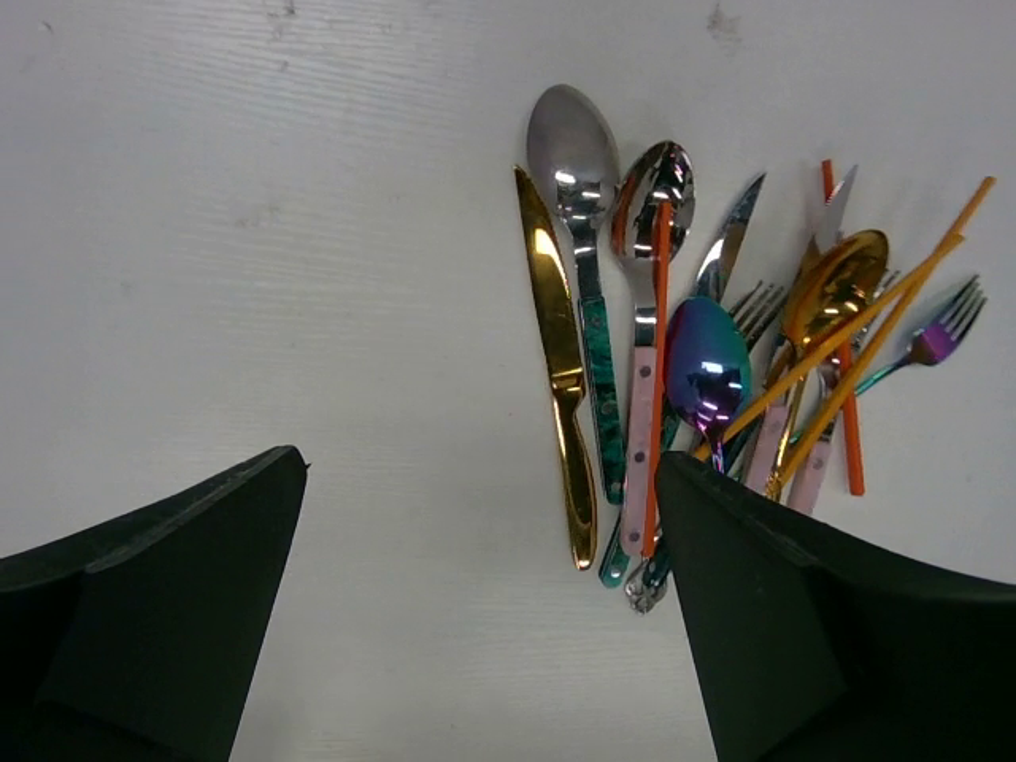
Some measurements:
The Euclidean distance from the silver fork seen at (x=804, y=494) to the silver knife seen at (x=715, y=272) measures 141 mm.
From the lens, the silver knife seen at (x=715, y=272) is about 310 mm away.
